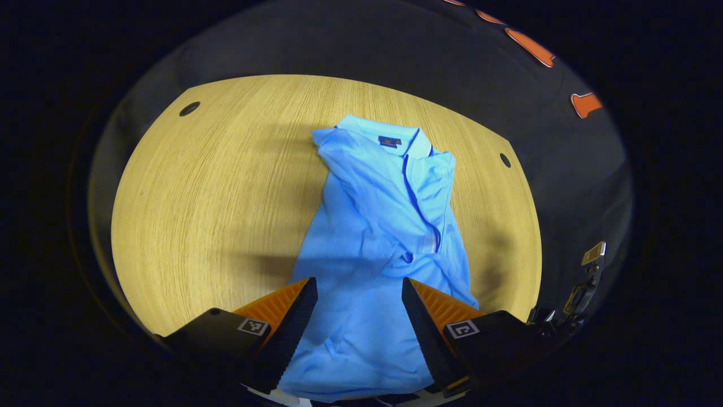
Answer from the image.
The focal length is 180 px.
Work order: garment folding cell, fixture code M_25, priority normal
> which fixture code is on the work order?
M_25
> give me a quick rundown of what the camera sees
A light blue collared shirt is laid out, a bit rumpled, on a pale wood-grain tabletop. Two black and orange gripper fingers reach in from the bottom, over the lower part of the shirt. The area past the table is dark, with some orange shapes at the upper right.
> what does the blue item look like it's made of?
soft fabric
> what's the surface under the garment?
It's a light tabletop with a wood-grain finish.
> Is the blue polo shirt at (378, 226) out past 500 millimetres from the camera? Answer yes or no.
No.
